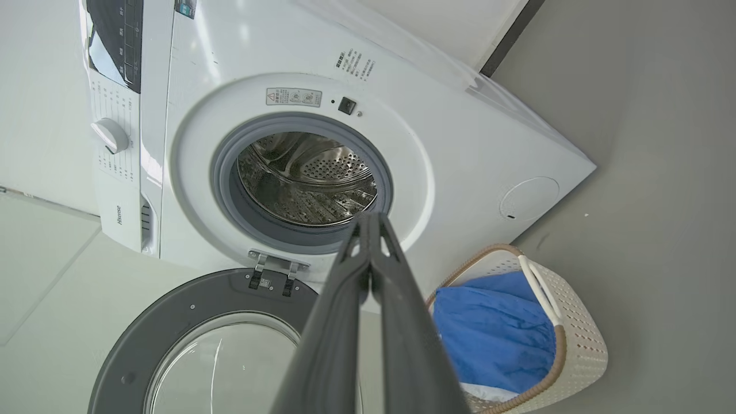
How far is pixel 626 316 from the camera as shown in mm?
423

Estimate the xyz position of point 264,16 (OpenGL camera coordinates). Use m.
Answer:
(-0.122, 0.228, -0.342)

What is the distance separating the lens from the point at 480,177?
1.672 ft

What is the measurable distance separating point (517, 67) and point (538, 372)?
32.40 inches

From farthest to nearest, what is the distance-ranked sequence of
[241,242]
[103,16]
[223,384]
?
1. [241,242]
2. [223,384]
3. [103,16]

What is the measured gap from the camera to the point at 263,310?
0.596m

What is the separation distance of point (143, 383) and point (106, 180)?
37.2cm

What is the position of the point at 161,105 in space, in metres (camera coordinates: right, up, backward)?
(-0.302, 0.147, -0.416)

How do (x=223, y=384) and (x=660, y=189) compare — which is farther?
(x=223, y=384)

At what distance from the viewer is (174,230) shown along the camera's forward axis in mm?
589

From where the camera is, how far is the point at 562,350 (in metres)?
0.350

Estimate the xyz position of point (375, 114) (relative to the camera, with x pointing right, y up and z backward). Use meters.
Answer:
(0.017, 0.140, -0.443)

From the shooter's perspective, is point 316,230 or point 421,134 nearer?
point 421,134

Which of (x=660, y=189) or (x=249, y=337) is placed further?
(x=249, y=337)

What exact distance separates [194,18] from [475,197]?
0.512 metres

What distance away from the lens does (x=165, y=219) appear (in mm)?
568

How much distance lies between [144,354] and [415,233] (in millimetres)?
555

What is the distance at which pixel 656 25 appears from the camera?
50.6 centimetres

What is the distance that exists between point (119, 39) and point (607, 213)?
80.7 cm

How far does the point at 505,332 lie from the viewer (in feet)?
1.610

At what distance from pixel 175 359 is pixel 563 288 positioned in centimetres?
68.9

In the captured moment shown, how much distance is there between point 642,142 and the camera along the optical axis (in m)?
0.477

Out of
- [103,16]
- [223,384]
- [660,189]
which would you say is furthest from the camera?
[223,384]
